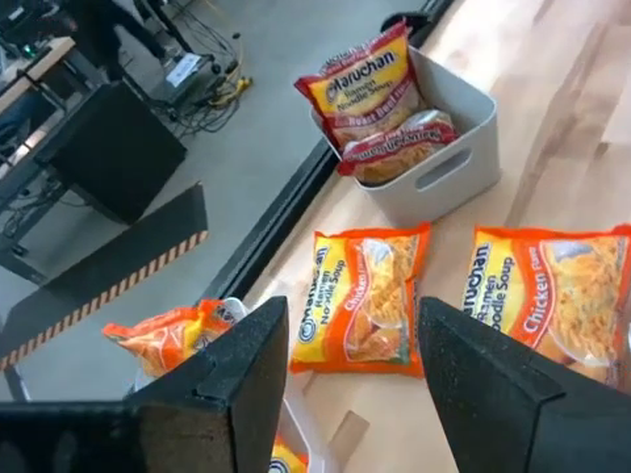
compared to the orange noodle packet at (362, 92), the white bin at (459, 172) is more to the right in this shot.
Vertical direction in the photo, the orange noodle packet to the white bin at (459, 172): down.
